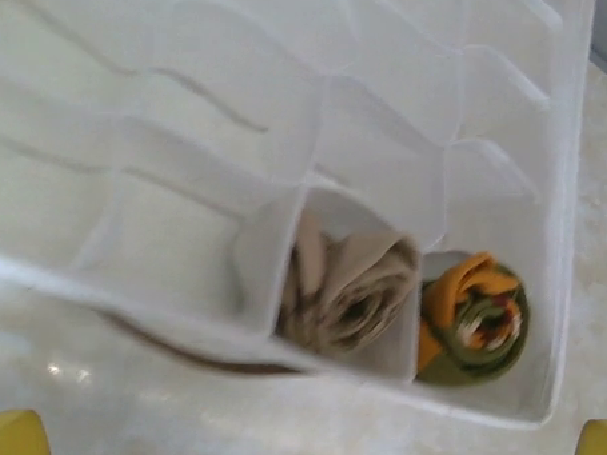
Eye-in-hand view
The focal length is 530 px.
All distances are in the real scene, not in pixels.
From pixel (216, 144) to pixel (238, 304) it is 94 millimetres.
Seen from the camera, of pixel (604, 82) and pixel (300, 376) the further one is pixel (604, 82).
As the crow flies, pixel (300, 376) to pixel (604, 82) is 436 millimetres.
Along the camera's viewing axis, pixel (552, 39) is 333 millimetres out.
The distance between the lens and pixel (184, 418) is 281 millimetres.
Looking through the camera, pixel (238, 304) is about 307 millimetres away.
